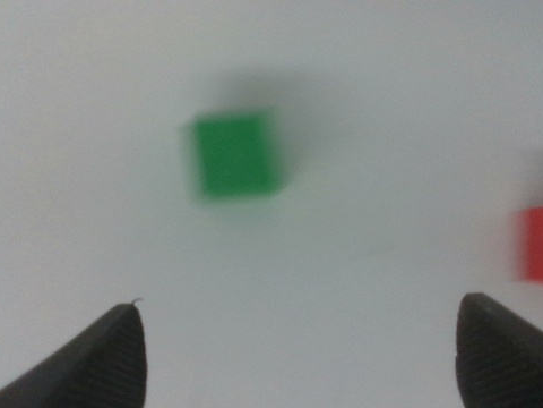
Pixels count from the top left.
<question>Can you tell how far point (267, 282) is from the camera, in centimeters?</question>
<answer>About 35.0 centimetres from the camera.</answer>
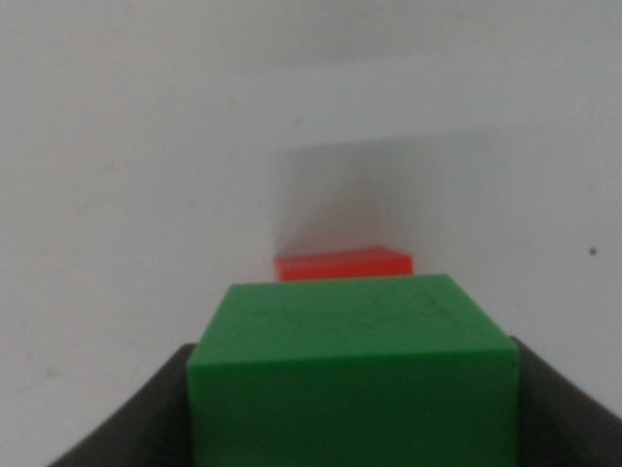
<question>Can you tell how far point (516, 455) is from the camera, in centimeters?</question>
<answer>About 10.1 centimetres from the camera.</answer>
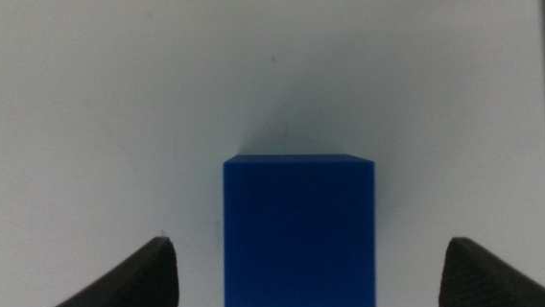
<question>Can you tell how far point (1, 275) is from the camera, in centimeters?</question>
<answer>About 19.4 centimetres from the camera.</answer>
